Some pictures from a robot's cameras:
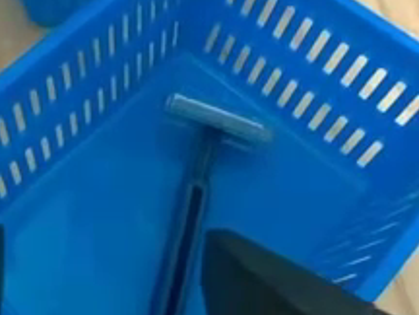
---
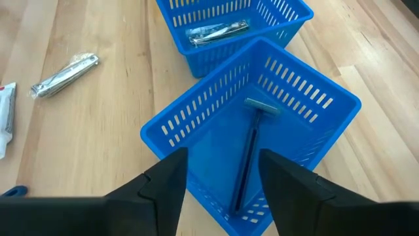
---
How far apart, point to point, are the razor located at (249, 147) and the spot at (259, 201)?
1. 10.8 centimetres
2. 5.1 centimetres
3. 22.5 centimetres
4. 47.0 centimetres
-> 2
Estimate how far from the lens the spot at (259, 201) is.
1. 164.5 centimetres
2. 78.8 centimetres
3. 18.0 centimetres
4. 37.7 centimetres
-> 3
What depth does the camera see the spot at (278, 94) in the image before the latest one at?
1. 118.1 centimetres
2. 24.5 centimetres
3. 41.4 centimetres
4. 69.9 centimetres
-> 2
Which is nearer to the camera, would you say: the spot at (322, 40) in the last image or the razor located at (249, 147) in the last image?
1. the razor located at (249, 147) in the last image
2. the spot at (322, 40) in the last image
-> 1
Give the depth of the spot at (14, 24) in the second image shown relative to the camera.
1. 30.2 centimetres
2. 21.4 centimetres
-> 1
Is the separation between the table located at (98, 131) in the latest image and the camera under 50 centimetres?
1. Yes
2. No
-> 1
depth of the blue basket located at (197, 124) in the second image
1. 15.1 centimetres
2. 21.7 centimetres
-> 2
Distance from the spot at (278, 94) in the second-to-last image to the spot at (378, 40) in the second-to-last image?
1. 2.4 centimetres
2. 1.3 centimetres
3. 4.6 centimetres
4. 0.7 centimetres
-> 3
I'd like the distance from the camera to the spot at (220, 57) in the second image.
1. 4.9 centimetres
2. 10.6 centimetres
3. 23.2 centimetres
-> 3
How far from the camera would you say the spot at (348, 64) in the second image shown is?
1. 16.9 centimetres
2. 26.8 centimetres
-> 2
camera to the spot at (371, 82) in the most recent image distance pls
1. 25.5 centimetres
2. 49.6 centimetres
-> 1
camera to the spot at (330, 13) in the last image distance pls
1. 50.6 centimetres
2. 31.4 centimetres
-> 2
